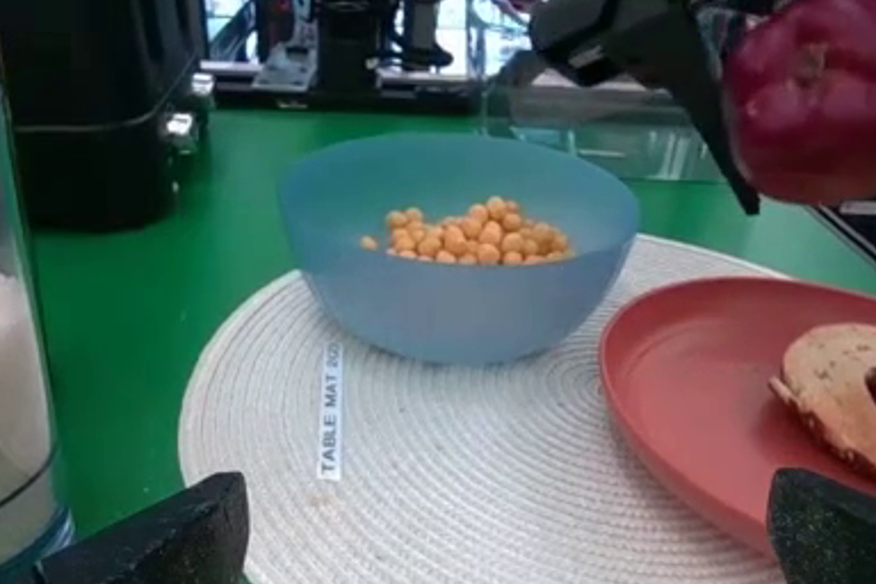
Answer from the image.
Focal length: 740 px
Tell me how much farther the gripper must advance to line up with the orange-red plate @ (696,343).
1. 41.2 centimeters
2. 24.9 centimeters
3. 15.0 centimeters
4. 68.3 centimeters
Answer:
2
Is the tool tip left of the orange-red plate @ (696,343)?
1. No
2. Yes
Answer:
2
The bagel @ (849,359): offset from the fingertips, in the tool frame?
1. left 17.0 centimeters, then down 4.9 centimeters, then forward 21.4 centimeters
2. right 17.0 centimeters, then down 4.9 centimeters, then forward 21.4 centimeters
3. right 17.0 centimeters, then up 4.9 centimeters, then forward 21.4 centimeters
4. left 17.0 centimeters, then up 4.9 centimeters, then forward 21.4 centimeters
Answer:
2
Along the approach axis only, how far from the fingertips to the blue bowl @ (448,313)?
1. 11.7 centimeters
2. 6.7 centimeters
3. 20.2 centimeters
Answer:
3
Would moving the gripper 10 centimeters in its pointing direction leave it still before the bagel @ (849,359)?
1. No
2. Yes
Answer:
2
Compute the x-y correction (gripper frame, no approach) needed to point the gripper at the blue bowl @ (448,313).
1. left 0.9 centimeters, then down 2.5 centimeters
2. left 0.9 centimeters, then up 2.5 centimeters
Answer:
1
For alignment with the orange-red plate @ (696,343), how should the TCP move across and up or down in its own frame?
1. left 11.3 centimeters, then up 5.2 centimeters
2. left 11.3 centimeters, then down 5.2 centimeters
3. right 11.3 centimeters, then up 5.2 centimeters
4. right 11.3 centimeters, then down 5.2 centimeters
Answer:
4
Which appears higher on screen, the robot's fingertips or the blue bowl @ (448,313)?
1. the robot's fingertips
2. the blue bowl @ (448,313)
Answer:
2
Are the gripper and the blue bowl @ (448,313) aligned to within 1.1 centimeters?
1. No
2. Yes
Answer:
1
